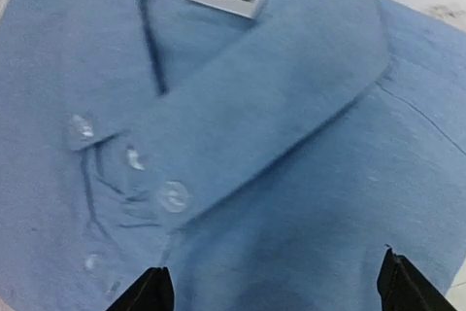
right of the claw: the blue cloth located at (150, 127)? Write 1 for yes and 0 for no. 0
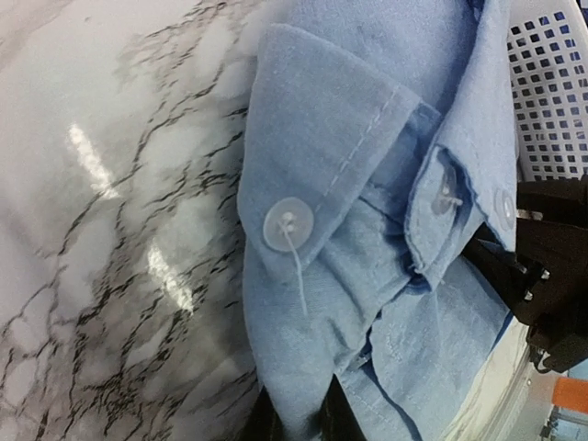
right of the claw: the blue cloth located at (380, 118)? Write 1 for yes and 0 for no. 1
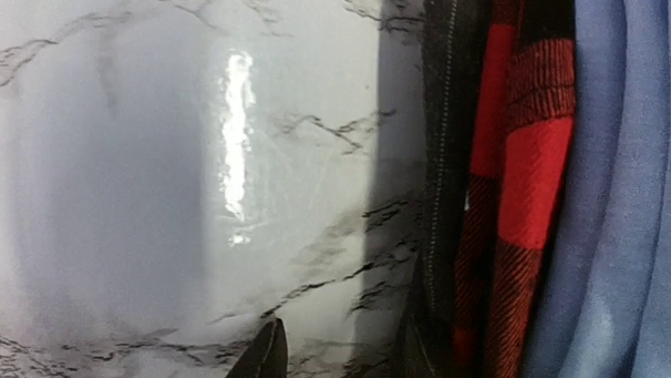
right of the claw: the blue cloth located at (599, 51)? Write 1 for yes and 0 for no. 1
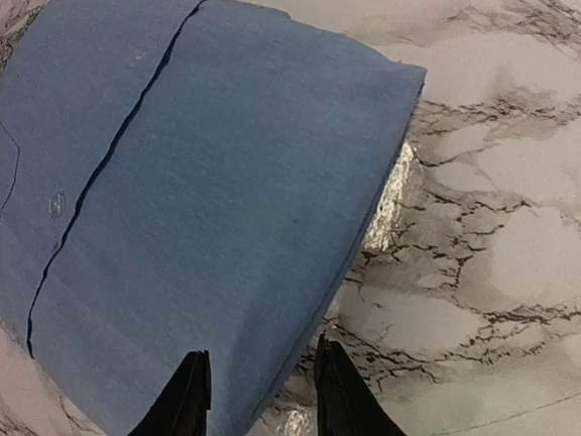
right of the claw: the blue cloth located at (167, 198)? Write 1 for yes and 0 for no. 0
